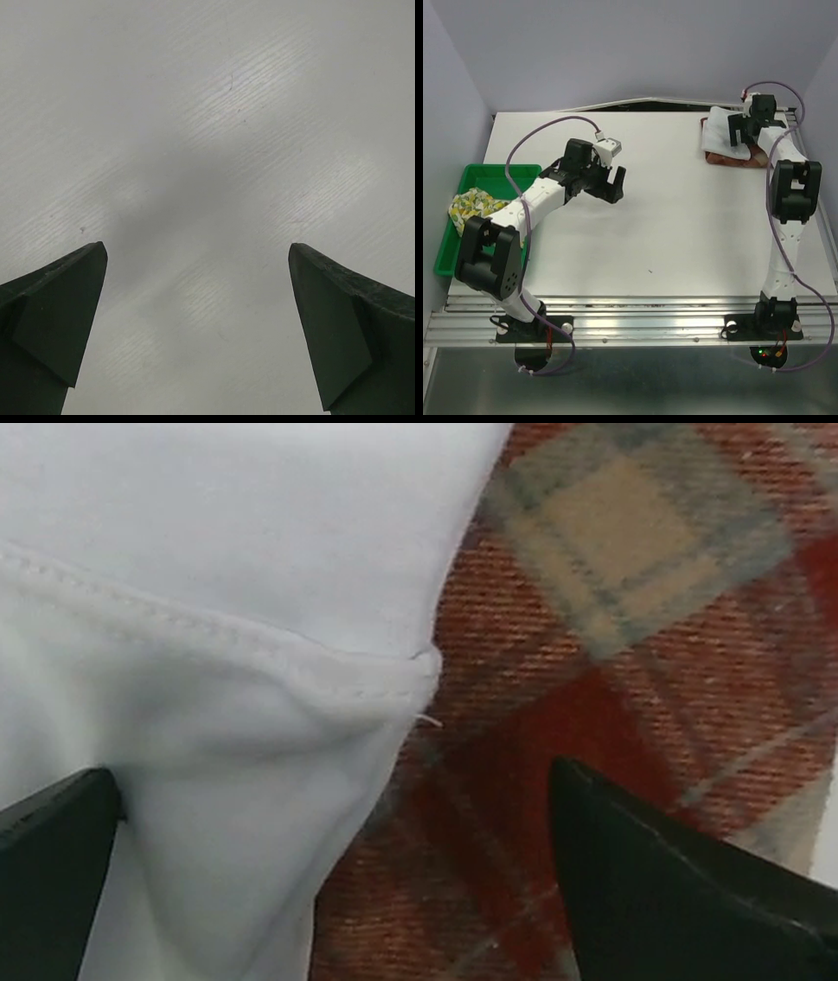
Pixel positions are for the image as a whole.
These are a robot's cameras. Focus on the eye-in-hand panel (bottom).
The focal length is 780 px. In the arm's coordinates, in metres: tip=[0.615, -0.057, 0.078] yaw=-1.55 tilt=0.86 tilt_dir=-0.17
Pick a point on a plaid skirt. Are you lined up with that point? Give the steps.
Plaid skirt: pixel (646, 597)
Going straight down, the gripper lands at: (329, 780)
Offset right in the picture ~ 0.066 m
Offset up in the picture ~ 0.035 m
Picture right, in the arm's axes = (cos(yaw), sin(yaw)) = (cos(-1.55), sin(-1.55)) = (0.021, -1.000)
Picture up, in the arm's axes = (-sin(yaw), cos(yaw)) = (1.000, 0.021)
Move = offset right * picture right + offset up * picture up = 0.066 * (0.021, -1.000) + 0.035 * (1.000, 0.021) = (0.036, -0.065) m
Target = tip + move = (0.615, -0.057) + (0.036, -0.065) = (0.651, -0.122) m
Length of the move = sqrt(0.036**2 + (-0.065)**2) = 0.074 m
Lined up (within 0.02 m)? 0.074 >= 0.02, so no
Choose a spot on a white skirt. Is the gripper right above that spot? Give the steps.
White skirt: pixel (118, 441)
Going straight down, the gripper lands at: (329, 780)
Offset right in the picture ~ -0.037 m
Offset up in the picture ~ 0.059 m
Picture right, in the arm's axes = (cos(yaw), sin(yaw)) = (cos(-1.55), sin(-1.55)) = (0.021, -1.000)
Picture up, in the arm's axes = (-sin(yaw), cos(yaw)) = (1.000, 0.021)
Move = offset right * picture right + offset up * picture up = -0.037 * (0.021, -1.000) + 0.059 * (1.000, 0.021) = (0.058, 0.038) m
Target = tip + move = (0.615, -0.057) + (0.058, 0.038) = (0.673, -0.019) m
Length of the move = sqrt(0.058**2 + 0.038**2) = 0.069 m
Lined up (within 0.02 m)? 0.069 >= 0.02, so no
